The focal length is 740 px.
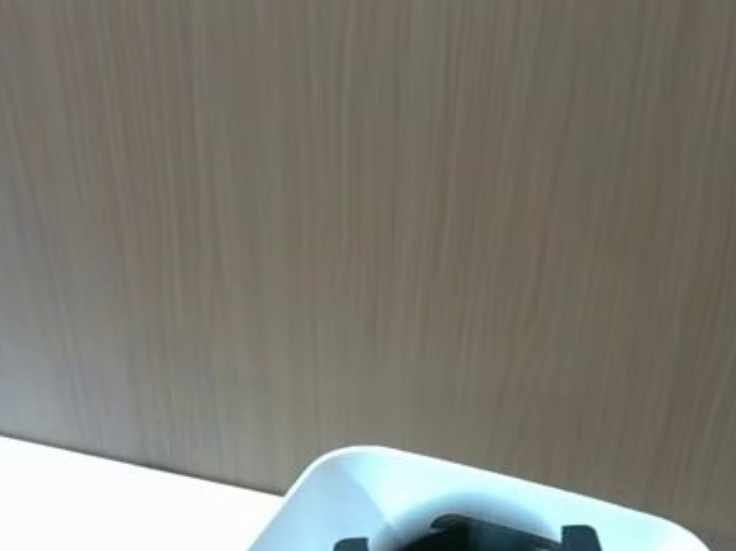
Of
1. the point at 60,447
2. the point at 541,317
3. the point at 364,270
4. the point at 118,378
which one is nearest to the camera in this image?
the point at 541,317

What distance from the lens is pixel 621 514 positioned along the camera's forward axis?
31.5cm

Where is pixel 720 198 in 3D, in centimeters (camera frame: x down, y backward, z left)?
(-3.6, -32.9, -16.4)

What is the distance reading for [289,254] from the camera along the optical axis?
42.1 cm

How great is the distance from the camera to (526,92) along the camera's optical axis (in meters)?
0.342

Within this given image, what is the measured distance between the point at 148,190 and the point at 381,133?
5.74 inches

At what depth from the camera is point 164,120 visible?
0.414m

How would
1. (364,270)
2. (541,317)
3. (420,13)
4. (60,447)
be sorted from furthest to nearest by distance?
(60,447) > (364,270) > (541,317) > (420,13)

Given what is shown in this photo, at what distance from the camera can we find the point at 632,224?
1.140 feet

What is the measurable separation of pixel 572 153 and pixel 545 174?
17 millimetres

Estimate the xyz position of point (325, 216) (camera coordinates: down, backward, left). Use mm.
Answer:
(-31, -404, 22)

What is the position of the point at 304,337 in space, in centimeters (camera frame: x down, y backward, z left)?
(3.8, -44.1, 3.7)

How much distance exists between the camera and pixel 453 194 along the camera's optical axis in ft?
1.226

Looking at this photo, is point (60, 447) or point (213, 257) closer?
point (213, 257)

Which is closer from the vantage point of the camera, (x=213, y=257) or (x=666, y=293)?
(x=666, y=293)

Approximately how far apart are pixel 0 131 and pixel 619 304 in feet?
1.188

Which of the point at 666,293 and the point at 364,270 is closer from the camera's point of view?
the point at 666,293

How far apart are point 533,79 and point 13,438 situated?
455 millimetres

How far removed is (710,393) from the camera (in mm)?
368

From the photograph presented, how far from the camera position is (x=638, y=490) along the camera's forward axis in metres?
0.406

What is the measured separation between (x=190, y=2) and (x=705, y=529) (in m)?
0.401

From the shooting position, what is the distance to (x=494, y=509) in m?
0.346

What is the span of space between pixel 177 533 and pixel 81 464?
108 mm
